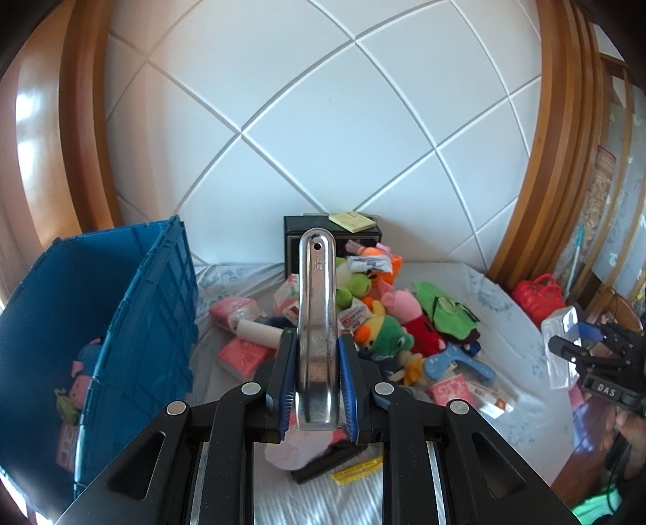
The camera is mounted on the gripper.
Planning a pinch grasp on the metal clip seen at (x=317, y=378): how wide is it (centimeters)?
2.0cm.
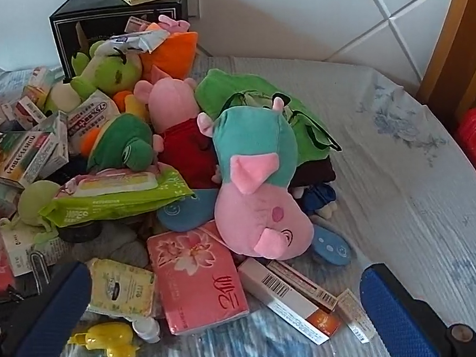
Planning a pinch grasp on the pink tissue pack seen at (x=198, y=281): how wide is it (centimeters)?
8.8cm.
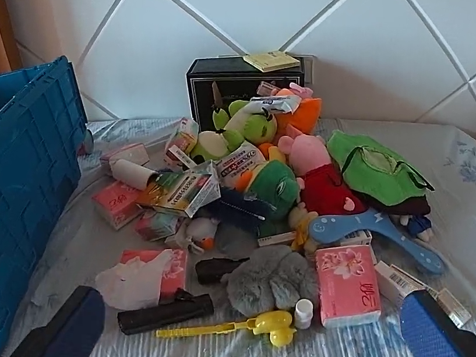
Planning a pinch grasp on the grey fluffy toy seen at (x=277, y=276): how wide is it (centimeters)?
9.4cm.
